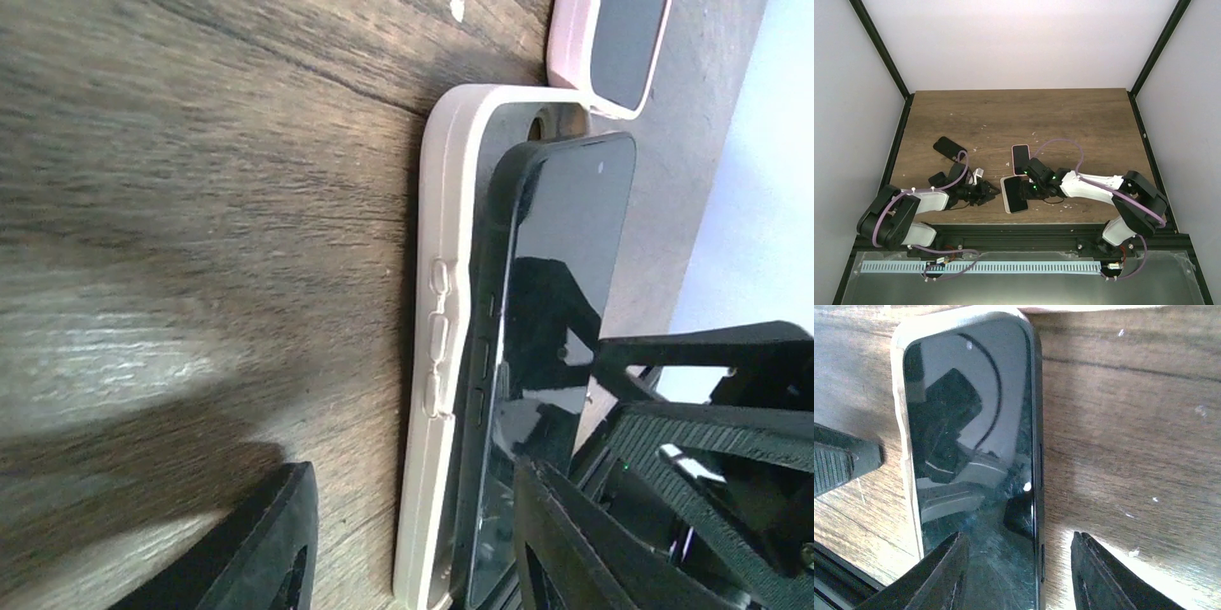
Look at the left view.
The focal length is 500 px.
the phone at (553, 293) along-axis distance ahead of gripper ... 2 inches
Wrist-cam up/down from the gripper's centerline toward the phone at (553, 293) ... up
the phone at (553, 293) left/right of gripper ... right
